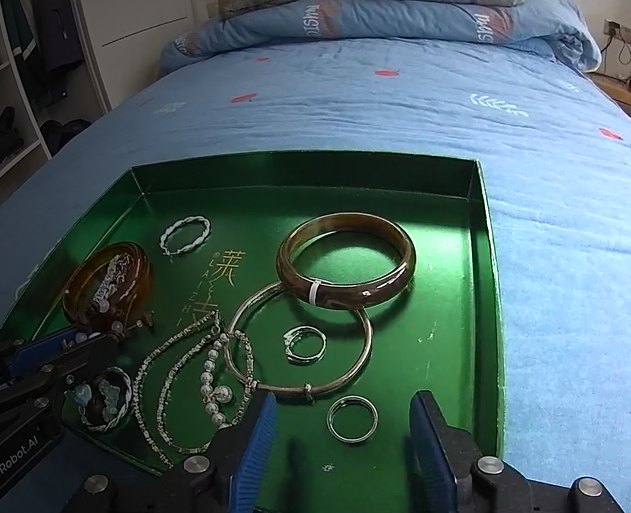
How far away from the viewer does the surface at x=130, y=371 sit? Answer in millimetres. About 167 mm.
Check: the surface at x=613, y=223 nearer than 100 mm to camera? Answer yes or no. No.
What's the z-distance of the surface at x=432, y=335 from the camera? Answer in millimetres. Approximately 158 mm.
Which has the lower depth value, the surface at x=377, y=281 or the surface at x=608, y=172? It looks like the surface at x=377, y=281 is nearer.
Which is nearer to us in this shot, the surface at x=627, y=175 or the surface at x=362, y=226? The surface at x=362, y=226 is closer.
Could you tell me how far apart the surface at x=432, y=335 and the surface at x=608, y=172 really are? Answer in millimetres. The distance is about 302 mm.
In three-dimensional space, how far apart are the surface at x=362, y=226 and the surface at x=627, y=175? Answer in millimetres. 325 mm or so.
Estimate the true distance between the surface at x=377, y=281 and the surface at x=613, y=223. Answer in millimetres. Just about 216 mm.
